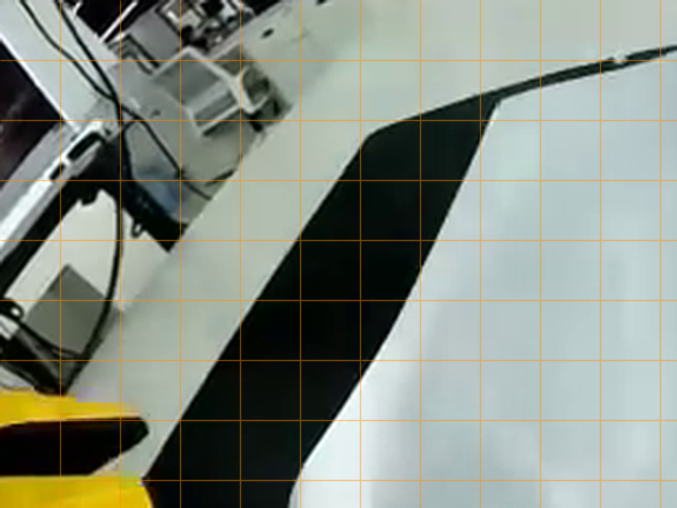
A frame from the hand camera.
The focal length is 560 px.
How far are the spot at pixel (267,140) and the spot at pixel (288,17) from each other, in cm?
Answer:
214.5 cm
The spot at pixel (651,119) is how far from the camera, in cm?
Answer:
21.1 cm
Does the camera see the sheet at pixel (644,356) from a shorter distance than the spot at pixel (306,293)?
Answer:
yes
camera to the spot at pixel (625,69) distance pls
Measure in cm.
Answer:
26.0 cm
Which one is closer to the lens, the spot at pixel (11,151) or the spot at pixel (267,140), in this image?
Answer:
the spot at pixel (11,151)
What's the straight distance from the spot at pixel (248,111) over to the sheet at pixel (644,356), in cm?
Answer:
301.8 cm
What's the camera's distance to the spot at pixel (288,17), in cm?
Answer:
248.2 cm
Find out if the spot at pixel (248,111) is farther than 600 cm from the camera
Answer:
no
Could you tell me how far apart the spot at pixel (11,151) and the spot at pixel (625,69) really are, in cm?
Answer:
49.3 cm
